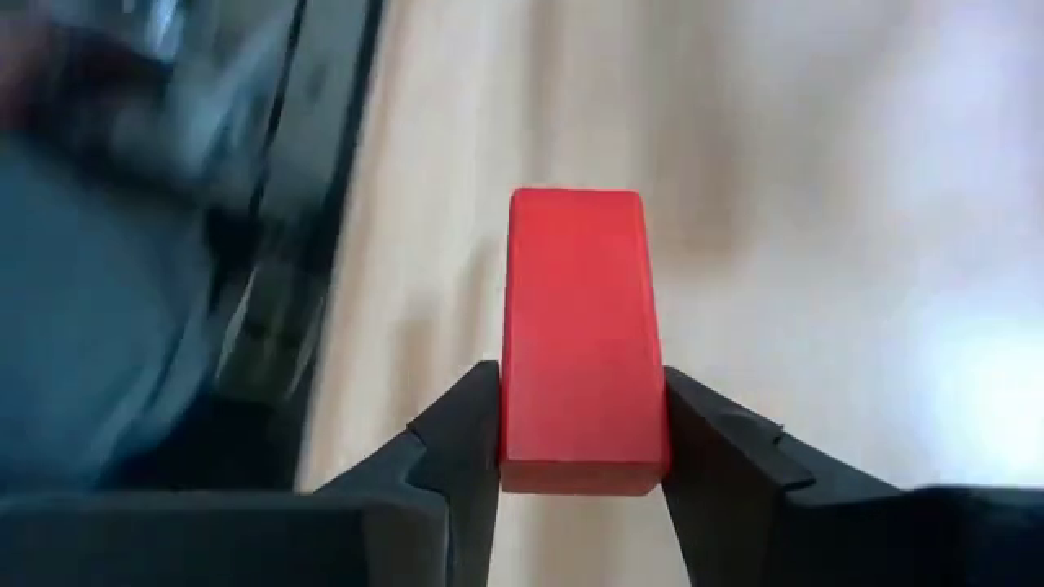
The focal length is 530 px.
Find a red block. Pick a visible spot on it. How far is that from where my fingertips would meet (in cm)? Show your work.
Where the fingertips would meet: pixel (579, 388), depth ~ 10.9 cm
Red block: pixel (584, 447), depth ~ 8.6 cm
Forward = object depth - fingertip depth = 8.6 - 10.9 = -2.3 cm
Right of the fingertips ~ -0.1 cm
Down from the fingertips ~ 0.6 cm
Total distance = sqrt(forward**2 + right**2 + down**2) = sqrt((-2.3)**2 + (-0.1)**2 + 0.6**2) = 2.4 cm
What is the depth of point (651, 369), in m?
0.093
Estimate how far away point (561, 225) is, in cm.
10.9
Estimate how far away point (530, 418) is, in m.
0.088
